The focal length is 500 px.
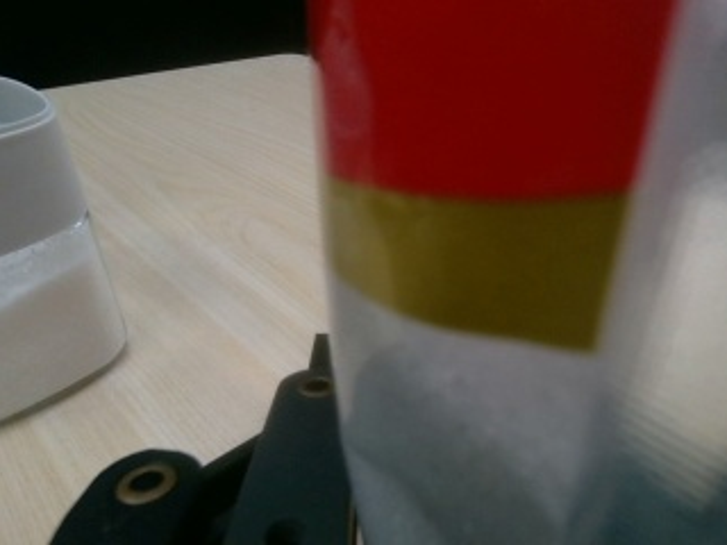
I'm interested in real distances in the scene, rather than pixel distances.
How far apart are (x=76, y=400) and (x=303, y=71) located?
48.9cm

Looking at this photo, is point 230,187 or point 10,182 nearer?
point 10,182

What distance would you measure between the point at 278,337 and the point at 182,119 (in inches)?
11.97

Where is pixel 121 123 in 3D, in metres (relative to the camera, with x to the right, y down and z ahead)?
(-0.213, -0.131, 0.435)

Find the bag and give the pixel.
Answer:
[480, 137]

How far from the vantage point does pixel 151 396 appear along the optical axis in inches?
7.70

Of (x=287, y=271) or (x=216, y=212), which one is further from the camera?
(x=216, y=212)

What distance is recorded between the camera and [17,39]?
0.680m

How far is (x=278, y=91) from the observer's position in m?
0.518

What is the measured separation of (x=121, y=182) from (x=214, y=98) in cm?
18.8

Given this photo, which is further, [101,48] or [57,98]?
[101,48]

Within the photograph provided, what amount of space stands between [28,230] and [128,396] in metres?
0.075

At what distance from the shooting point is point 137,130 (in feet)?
1.389

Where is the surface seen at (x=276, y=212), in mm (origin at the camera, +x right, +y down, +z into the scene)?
(-56, -38, 316)

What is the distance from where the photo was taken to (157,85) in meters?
0.525

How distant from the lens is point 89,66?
0.752 m

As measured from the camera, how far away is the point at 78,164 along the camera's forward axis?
1.205 ft

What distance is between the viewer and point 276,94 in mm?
513
